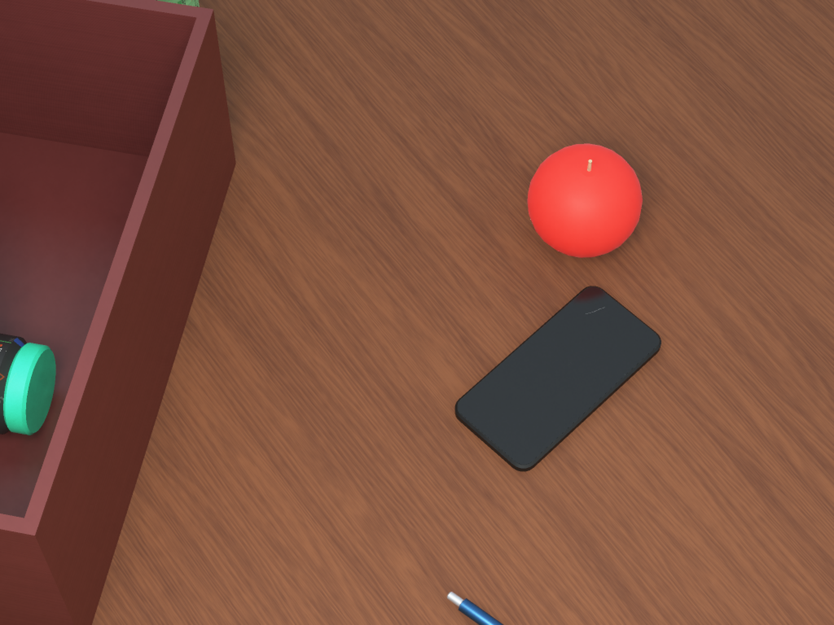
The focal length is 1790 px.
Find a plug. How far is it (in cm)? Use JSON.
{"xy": [472, 610], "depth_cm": 112.1}
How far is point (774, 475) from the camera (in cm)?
117.9
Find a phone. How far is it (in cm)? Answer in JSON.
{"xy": [557, 378], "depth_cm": 120.8}
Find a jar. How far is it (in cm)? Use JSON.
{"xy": [24, 384], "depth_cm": 114.3}
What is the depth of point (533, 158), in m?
1.31
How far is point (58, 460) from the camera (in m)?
1.00
